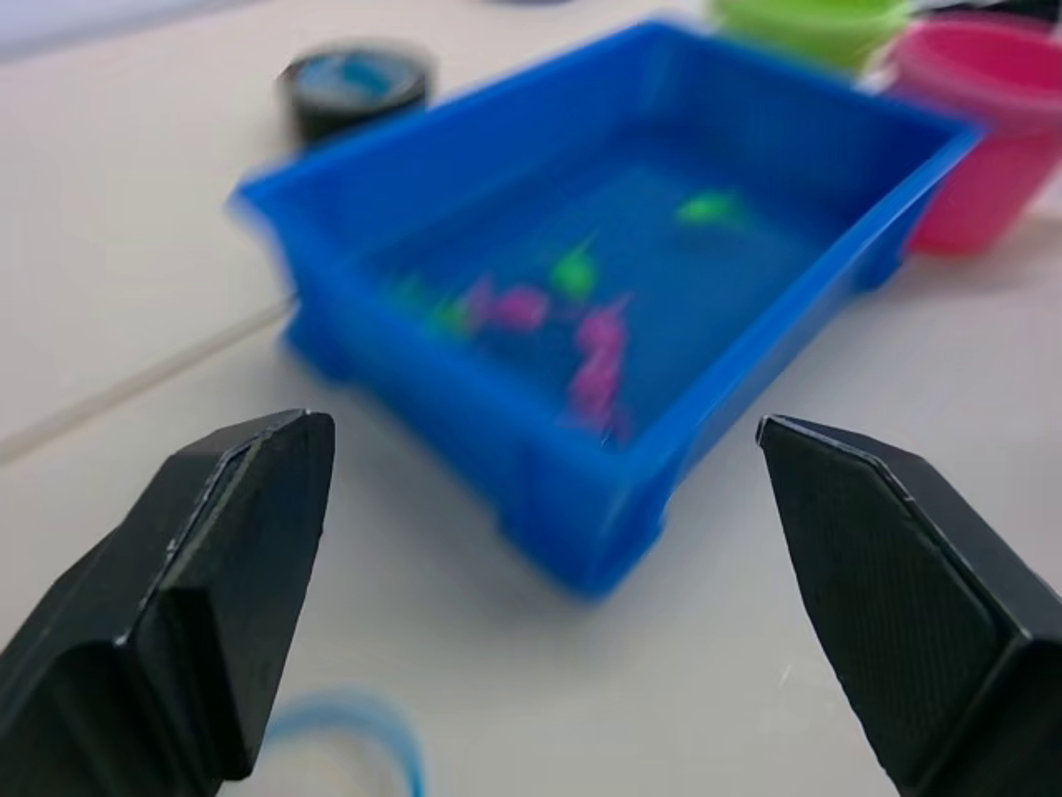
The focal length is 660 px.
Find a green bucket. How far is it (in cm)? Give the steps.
Pixel: (835, 34)
Edge pixels: (735, 36), (891, 36)
Size in the image = 891 − 735 = 156 px
Real size ≈ 8.8 cm
Distance from the camera = focal length × real size / size in the image = 660 × 8.8 / 156 = 37.2 cm
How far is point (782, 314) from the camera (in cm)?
21.1
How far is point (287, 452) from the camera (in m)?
0.08
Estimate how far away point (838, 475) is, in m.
0.08
